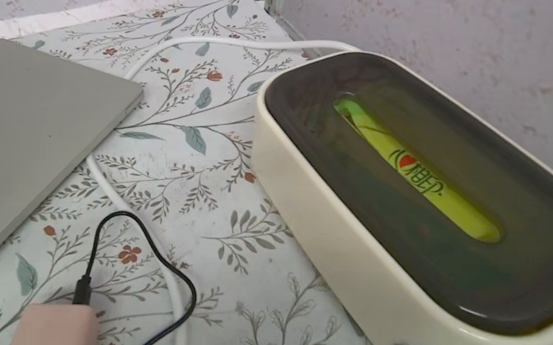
Please tell me the depth of the spot at pixel (48, 38) as seen from the camera. About 0.416 m.
Please tell me the depth of the spot at pixel (468, 76) as seen from the camera. About 0.359 m.
Please tell me the depth of the spot at pixel (364, 300) as seen from the camera. About 0.229 m.
Please tell me the depth of the spot at pixel (202, 272) as seen from the camera. About 0.258 m.
Please tell me the depth of the spot at pixel (358, 236) as seen from the camera. About 0.211 m.
Please tell me the depth of the spot at pixel (69, 145) as seen from the camera. About 0.290 m.
How far away from the viewer does the spot at pixel (38, 93) sit? About 0.327 m.
